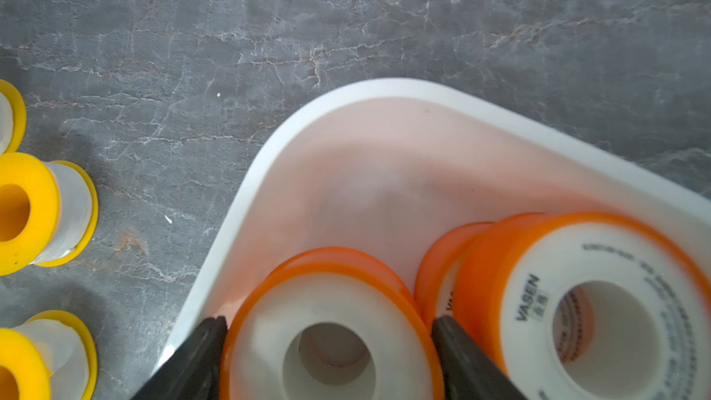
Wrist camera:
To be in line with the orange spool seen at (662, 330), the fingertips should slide 9.9 cm right.
